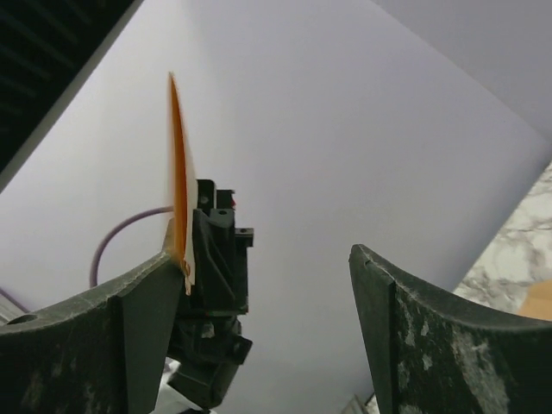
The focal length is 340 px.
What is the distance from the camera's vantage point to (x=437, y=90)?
76.4cm

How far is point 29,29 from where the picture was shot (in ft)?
6.79

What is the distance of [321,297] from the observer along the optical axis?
0.77m

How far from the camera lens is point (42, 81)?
2363 mm

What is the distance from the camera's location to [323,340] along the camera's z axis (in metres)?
0.78

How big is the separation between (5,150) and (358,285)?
316.1 centimetres

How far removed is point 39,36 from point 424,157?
2.52 metres

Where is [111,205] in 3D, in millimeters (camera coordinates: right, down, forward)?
(-367, -8, 740)

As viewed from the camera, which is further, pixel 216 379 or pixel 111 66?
pixel 111 66

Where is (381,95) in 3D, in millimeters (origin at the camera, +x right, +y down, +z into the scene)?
(232, -257, 758)

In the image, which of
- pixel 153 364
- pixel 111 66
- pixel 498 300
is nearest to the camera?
pixel 153 364

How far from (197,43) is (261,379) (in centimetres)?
76.9

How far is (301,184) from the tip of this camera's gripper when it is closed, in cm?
61.5

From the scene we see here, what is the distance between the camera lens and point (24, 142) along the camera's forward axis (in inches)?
101.53

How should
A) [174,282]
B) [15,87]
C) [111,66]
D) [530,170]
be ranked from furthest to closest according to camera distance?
[15,87] > [530,170] > [111,66] > [174,282]

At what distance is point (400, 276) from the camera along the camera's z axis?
0.342ft

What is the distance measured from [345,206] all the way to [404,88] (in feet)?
0.98

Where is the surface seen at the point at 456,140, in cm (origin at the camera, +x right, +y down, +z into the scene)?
(40.8, -15.9, 77.0)

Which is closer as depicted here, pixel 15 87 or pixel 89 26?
pixel 15 87

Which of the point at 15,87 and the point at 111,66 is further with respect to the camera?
the point at 15,87

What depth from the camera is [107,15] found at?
8.065 ft

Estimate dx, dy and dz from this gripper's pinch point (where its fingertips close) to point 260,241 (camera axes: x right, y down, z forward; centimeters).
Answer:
(-3.4, 5.1, 60.9)

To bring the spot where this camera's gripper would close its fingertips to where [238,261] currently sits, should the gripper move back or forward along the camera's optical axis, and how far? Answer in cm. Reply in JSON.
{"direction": "forward", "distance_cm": 12.7}

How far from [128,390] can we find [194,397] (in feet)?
0.98

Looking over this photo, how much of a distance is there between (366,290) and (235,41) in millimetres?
744

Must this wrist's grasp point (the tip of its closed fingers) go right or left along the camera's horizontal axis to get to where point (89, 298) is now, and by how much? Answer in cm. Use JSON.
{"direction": "left", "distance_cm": 4.5}

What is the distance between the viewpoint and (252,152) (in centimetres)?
74.9
